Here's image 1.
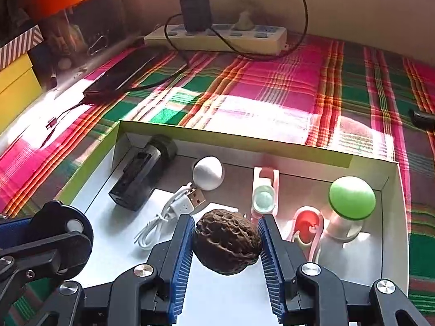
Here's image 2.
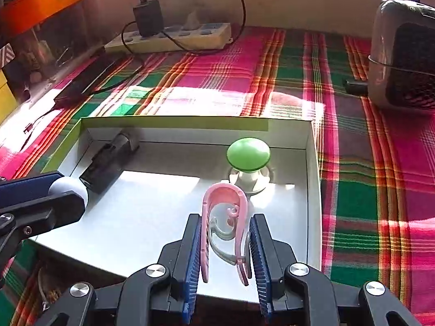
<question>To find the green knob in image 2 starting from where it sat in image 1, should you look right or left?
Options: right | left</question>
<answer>left</answer>
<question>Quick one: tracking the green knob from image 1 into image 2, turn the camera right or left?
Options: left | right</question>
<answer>left</answer>
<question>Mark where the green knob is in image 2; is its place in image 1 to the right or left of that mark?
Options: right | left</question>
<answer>right</answer>
